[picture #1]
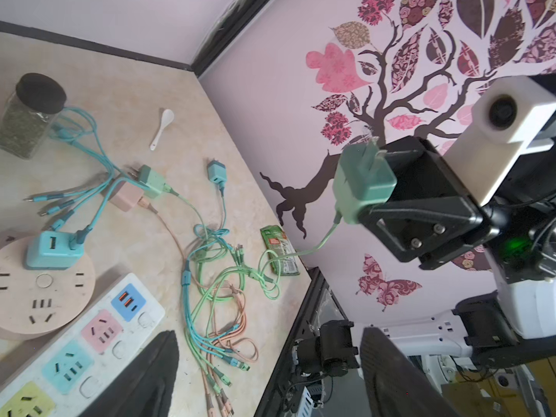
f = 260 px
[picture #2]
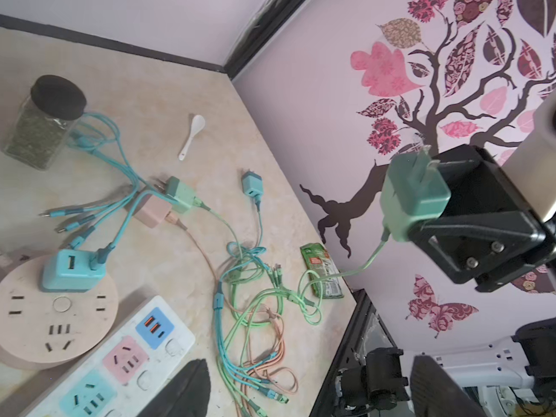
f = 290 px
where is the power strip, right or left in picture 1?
Left.
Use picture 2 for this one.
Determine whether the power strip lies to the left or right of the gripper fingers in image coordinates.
Left.
